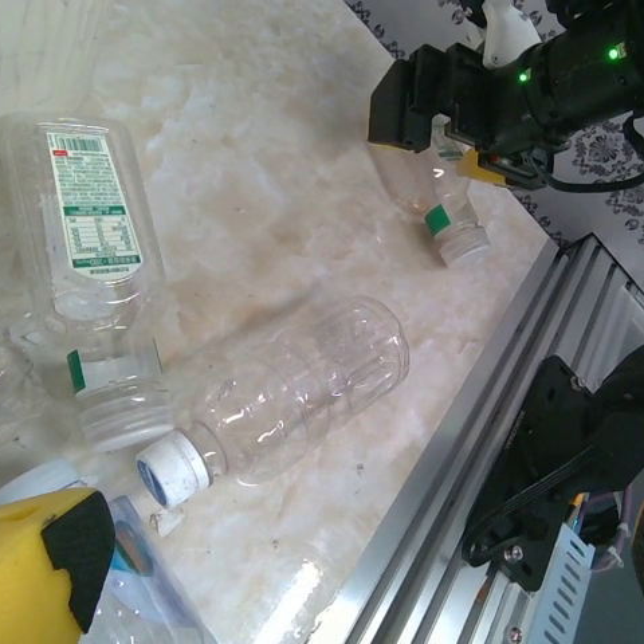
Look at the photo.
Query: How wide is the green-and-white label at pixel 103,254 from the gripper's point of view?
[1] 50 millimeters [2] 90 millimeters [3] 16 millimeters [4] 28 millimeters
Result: 4
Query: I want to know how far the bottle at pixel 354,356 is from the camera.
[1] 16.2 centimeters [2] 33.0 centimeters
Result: 2
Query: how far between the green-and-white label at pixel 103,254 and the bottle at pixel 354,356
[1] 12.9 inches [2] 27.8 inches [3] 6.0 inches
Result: 3
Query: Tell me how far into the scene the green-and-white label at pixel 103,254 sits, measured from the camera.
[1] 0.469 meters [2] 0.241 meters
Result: 2
